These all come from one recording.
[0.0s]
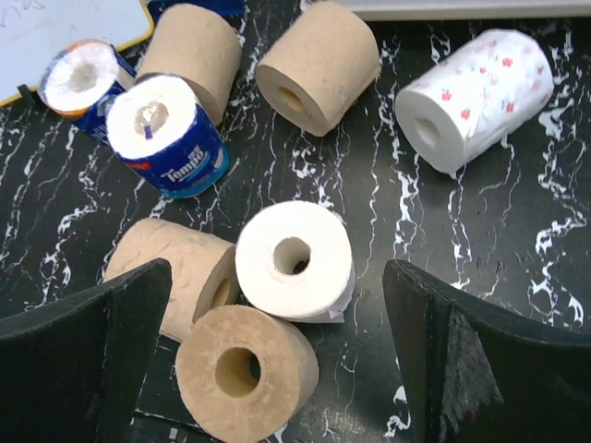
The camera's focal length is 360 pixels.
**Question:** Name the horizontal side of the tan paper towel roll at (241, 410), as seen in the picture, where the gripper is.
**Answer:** right

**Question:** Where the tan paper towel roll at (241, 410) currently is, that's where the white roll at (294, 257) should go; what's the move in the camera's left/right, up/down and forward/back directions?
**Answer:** left: 4.3 centimeters, then down: 11.8 centimeters, then back: 7.6 centimeters

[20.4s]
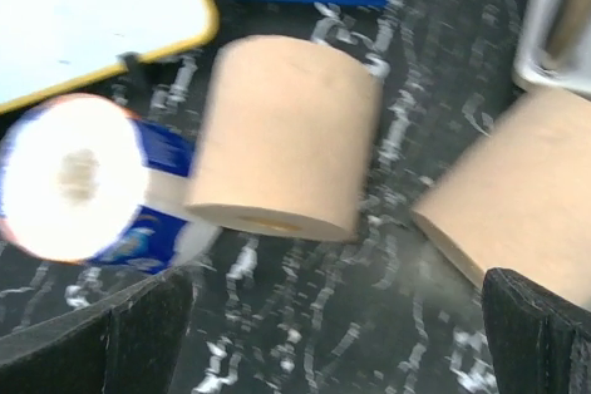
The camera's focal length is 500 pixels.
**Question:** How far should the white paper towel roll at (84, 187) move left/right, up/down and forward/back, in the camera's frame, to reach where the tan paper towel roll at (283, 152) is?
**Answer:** right: 12.5 centimeters, then up: 1.9 centimeters, then back: 1.8 centimeters

